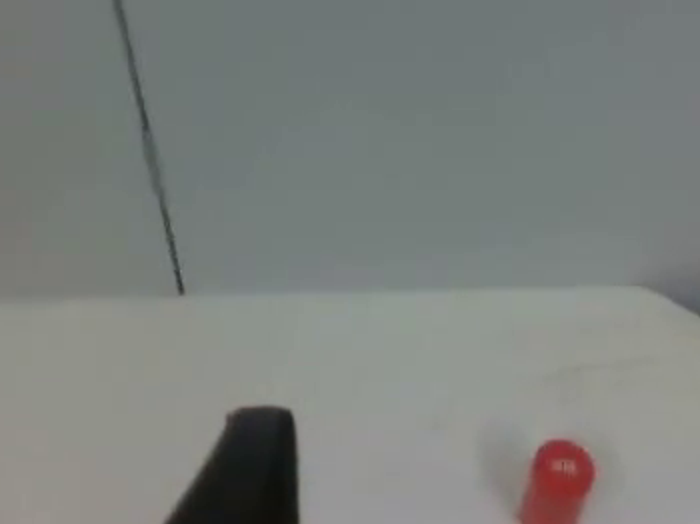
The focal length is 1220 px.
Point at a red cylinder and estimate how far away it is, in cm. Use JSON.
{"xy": [557, 491], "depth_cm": 57.5}
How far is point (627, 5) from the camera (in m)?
0.565
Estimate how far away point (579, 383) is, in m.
0.673
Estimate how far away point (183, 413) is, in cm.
66.6
